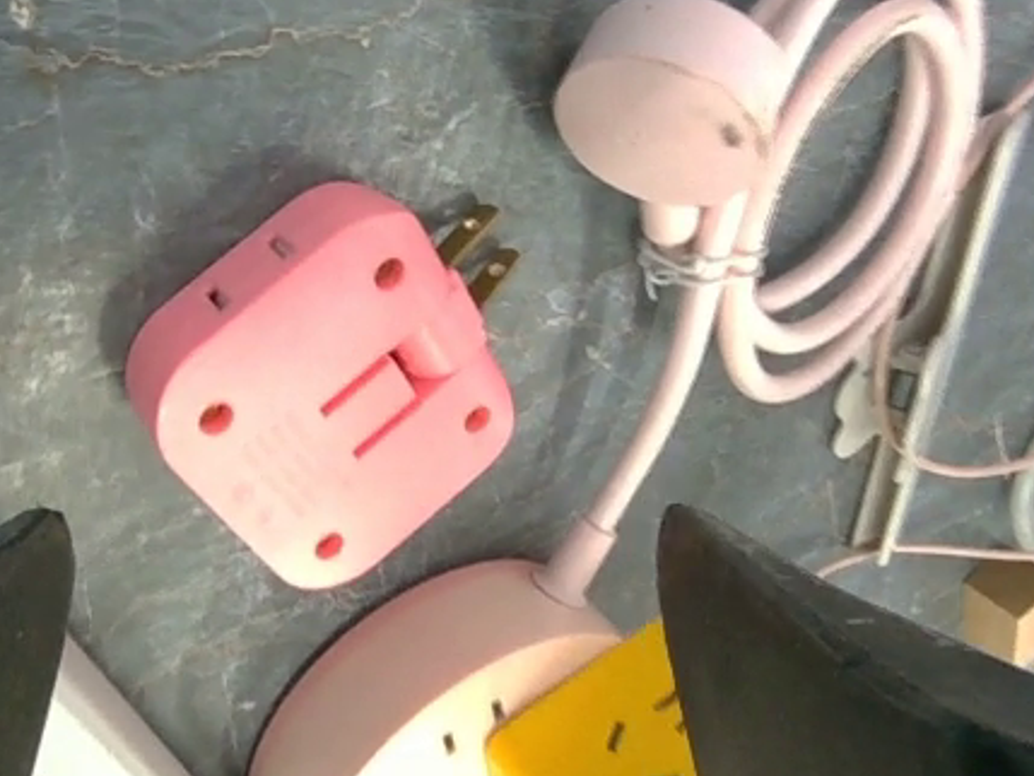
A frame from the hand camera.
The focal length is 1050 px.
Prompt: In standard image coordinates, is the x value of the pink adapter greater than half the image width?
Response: No

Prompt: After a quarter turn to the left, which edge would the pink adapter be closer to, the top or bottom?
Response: Bottom

